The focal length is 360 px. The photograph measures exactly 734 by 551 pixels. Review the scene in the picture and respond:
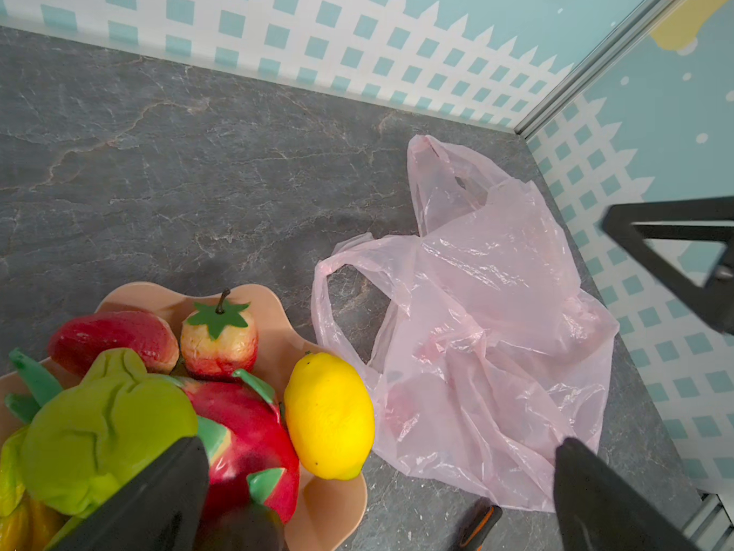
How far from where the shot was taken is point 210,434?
22.5 centimetres

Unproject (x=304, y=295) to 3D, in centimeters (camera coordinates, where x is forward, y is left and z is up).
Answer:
(40.7, 6.9, -2.0)

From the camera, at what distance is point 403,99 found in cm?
66.4

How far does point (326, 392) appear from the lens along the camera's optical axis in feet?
0.869

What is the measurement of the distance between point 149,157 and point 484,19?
52.7cm

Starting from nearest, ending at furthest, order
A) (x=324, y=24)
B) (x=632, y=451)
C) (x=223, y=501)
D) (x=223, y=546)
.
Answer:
(x=223, y=546) < (x=223, y=501) < (x=324, y=24) < (x=632, y=451)

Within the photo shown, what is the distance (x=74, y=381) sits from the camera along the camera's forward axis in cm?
23.8

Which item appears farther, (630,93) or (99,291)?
(630,93)

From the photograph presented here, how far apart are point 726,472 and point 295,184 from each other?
0.802m

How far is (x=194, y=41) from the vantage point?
18.61 inches

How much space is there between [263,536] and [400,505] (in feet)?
0.683

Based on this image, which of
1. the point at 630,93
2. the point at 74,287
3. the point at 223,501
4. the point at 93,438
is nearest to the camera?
the point at 93,438

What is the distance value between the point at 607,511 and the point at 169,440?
0.179m

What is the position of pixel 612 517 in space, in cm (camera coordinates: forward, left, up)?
(7.1, -4.8, -4.4)

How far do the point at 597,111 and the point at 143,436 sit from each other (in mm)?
872

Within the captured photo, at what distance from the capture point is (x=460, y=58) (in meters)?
0.613

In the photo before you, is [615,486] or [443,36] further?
[443,36]

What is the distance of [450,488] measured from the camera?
402 mm

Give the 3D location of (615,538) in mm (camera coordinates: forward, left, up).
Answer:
(71, -48, -47)

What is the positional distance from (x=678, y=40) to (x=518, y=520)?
0.754 m

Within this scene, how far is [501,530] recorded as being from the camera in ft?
1.335

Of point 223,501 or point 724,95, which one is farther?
point 724,95

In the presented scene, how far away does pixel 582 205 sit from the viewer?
2.464 feet
